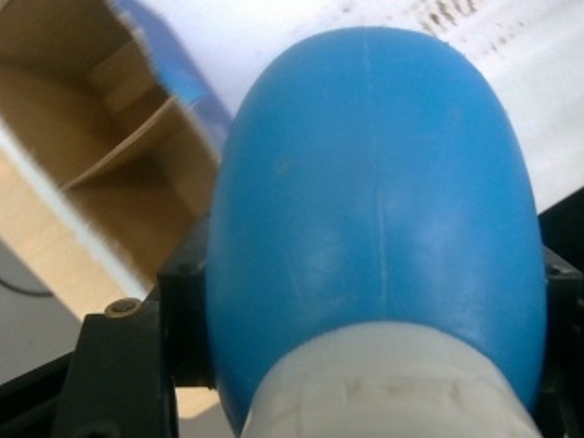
Calculate the distance from the spot at x=243, y=384 to the bottle at x=375, y=219.
A. 5 cm
B. 4 cm
B

Calculate the distance from the spot at x=506, y=97 to the box at x=79, y=137.
A. 40 cm
B. 73 cm
C. 12 cm
D. 22 cm
A

Calculate the distance from the spot at x=271, y=287 to the spot at x=39, y=33.
A. 32 cm
B. 18 cm
A

